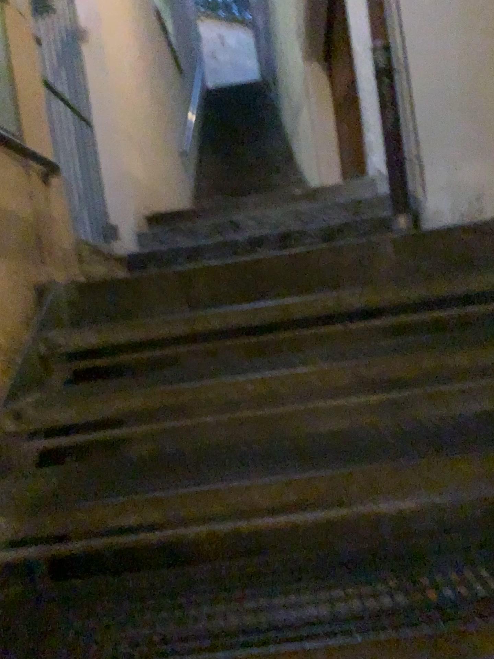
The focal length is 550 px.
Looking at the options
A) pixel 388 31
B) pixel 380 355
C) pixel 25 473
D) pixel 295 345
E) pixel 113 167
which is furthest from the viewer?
pixel 113 167

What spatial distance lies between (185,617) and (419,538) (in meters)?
0.66

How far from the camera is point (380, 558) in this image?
1.19 m

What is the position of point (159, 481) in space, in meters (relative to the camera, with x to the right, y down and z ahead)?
(-0.20, 0.36, 1.24)

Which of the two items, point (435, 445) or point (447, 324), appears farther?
point (447, 324)

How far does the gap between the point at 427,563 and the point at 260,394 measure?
0.56 m

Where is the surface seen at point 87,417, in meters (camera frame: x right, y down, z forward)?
(-0.42, 0.25, 1.47)

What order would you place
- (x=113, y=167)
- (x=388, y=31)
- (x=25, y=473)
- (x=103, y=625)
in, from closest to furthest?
(x=103, y=625), (x=25, y=473), (x=388, y=31), (x=113, y=167)

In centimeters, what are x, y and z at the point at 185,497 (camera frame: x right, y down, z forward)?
(-13, 37, 116)

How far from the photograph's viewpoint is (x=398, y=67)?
3.20 metres

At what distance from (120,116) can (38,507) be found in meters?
3.32

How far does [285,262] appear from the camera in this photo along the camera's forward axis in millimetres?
2016

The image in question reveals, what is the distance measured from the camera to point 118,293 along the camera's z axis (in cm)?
211

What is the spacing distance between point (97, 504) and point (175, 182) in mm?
3926

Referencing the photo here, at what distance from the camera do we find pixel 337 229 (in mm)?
3363

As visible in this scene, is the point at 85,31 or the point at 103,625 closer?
the point at 103,625

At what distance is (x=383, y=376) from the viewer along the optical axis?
4.84 feet

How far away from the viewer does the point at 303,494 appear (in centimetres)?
118

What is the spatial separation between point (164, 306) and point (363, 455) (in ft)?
3.17

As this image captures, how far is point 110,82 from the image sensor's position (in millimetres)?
3828

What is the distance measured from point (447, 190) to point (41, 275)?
1998 millimetres

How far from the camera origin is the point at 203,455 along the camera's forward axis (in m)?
1.41

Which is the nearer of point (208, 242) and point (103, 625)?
point (103, 625)
